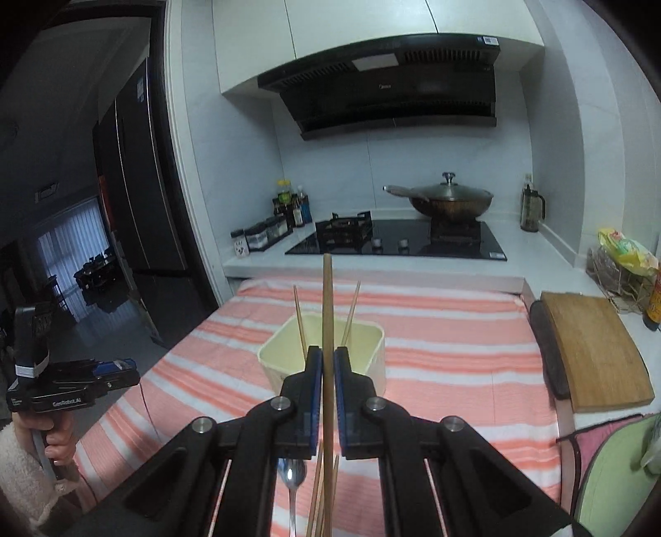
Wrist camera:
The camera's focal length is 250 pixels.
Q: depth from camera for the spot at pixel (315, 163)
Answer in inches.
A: 46.7
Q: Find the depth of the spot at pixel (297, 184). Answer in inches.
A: 50.5
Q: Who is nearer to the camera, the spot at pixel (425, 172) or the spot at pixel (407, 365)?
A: spot at pixel (407, 365)
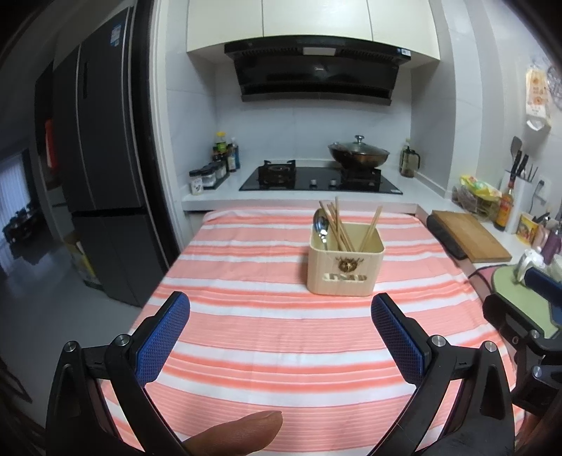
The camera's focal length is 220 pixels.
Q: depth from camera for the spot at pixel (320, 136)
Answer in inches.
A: 48.4
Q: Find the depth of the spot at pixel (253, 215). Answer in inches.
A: 32.3
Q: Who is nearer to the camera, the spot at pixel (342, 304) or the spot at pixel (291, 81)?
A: spot at pixel (342, 304)
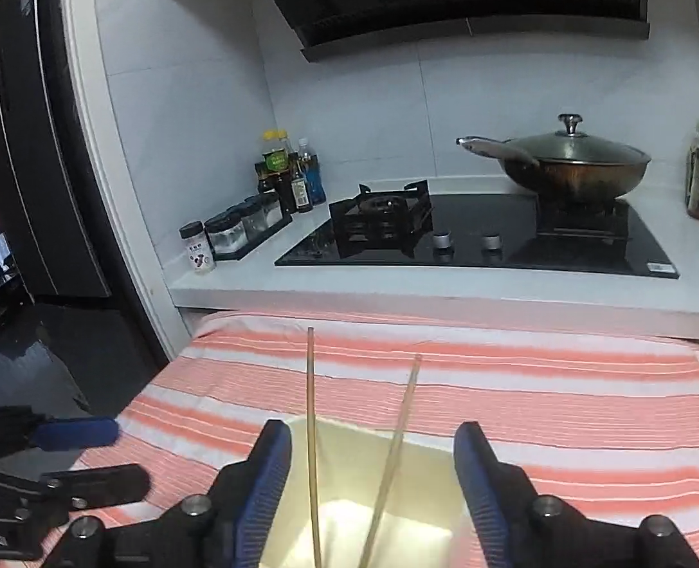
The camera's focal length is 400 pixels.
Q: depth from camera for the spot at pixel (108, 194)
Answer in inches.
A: 26.7
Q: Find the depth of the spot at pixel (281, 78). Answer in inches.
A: 43.0
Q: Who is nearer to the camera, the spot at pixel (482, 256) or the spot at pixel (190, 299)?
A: spot at pixel (482, 256)
